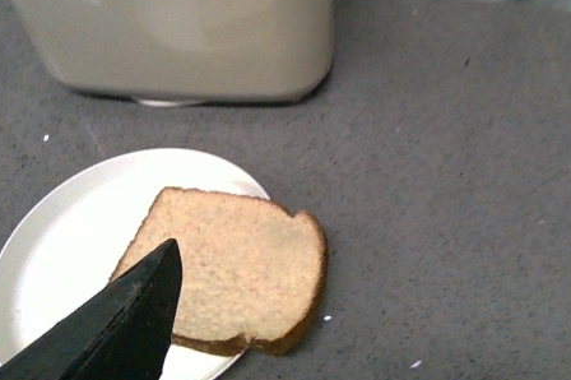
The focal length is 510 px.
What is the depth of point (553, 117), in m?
0.455
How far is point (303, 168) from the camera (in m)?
0.407
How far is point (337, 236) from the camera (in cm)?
36.7
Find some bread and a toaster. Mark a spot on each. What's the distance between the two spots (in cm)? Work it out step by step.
Bread: at (230, 268), depth: about 31.8 cm
Toaster: at (161, 7), depth: about 36.0 cm
Offset across the image: about 18.4 cm
Depth offset = 36.0 - 31.8 = 4.2 cm
Straight-line distance = sqrt(offset across the image^2 + depth offset^2) = sqrt(18.4^2 + 4.2^2) = 18.9 cm
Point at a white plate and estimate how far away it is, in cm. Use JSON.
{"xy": [59, 250], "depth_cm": 34.8}
